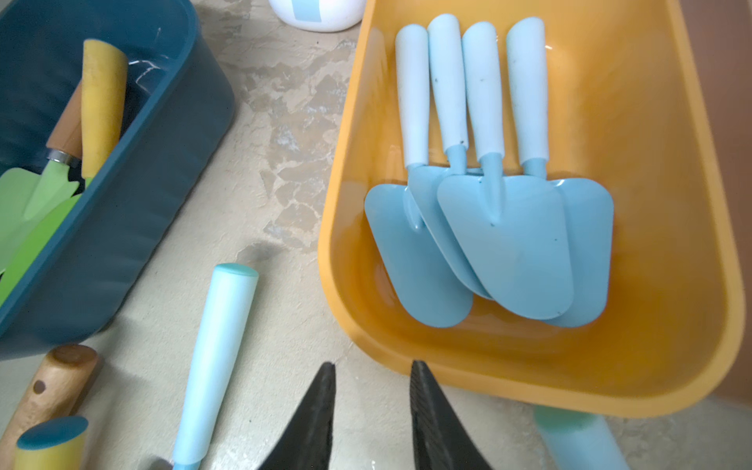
- gripper pushed 70 millimetres where it points... still short of the yellow tub at (651, 285)? Format: JSON
- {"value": false}
- Left or right of the claw is the yellow tub at (651, 285)? Format: JSON
- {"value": "right"}
- The yellow tub at (651, 285): how far above or below the gripper axis, as the wrist camera sees it in mm? Format: JSON Positive means up.
- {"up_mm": 10}
